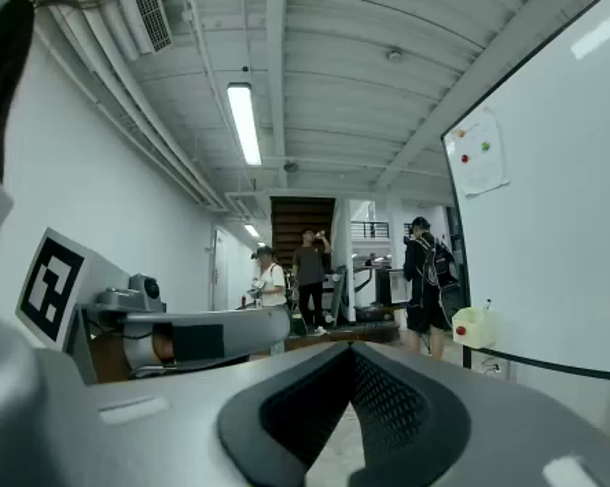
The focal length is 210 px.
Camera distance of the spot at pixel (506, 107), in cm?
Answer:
35.7 centimetres
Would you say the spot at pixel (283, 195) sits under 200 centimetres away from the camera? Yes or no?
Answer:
no
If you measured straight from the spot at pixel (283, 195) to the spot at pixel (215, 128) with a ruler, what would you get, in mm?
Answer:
1531 millimetres
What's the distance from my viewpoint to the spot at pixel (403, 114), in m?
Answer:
1.828 metres
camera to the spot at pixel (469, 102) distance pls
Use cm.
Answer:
125.0 centimetres
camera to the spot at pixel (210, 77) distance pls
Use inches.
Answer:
56.7 inches
